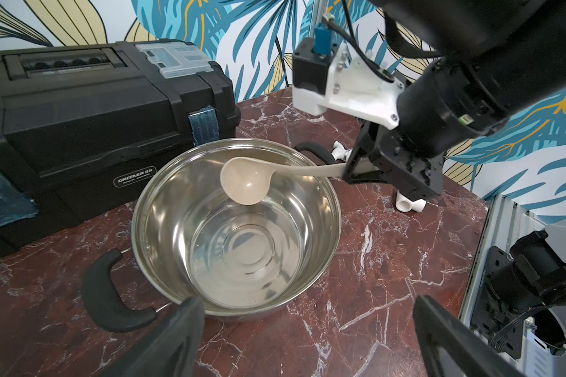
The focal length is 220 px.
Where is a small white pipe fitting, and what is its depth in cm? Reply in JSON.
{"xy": [401, 204], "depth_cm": 49.9}
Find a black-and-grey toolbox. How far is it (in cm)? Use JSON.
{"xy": [97, 109], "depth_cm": 28.4}
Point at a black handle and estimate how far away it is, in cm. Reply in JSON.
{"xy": [113, 316], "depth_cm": 18.5}
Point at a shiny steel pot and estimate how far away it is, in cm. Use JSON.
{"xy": [220, 251], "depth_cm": 36.7}
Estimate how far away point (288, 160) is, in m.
0.387
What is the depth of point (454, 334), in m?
0.072
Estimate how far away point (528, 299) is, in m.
0.351
